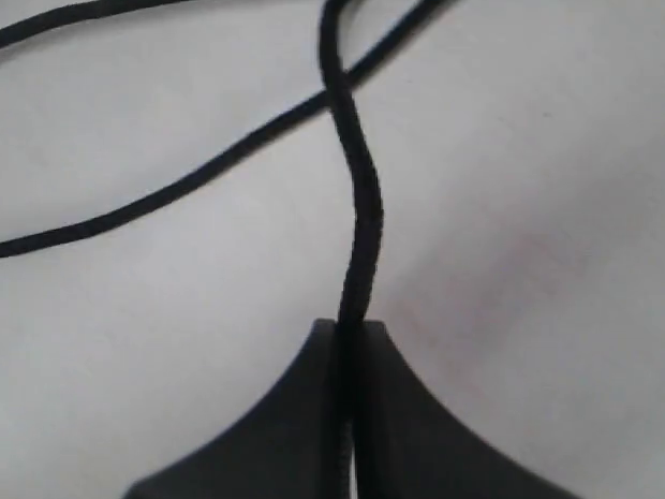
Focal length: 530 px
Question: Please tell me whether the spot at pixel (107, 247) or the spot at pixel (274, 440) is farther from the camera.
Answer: the spot at pixel (107, 247)

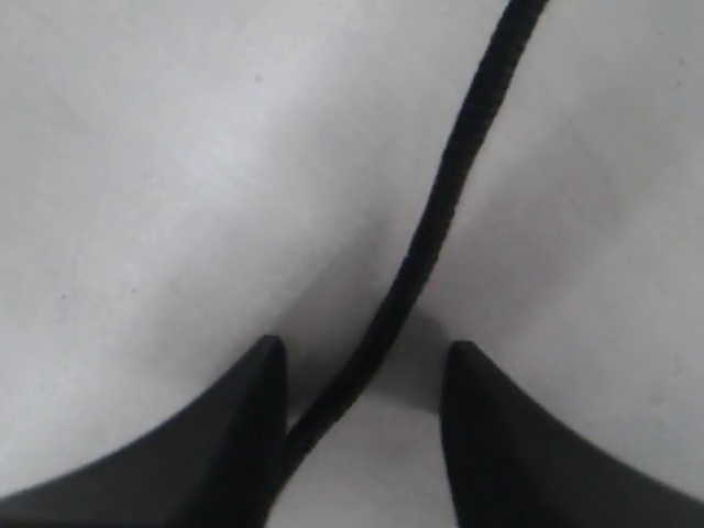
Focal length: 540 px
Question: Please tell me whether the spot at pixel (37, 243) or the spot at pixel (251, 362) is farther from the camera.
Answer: the spot at pixel (37, 243)

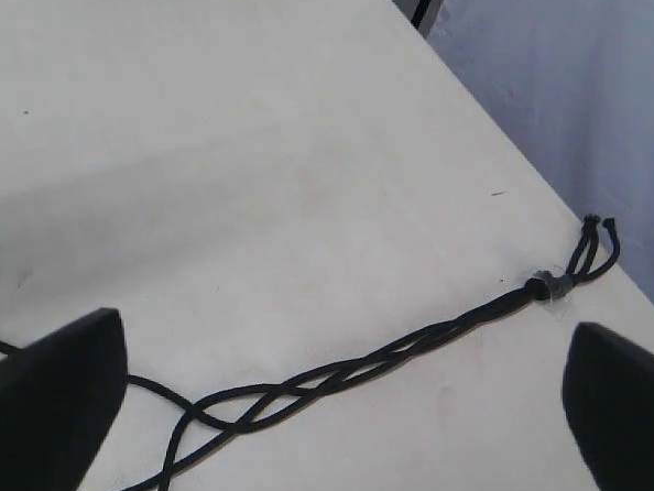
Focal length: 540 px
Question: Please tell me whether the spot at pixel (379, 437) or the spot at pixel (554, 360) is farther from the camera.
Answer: the spot at pixel (554, 360)

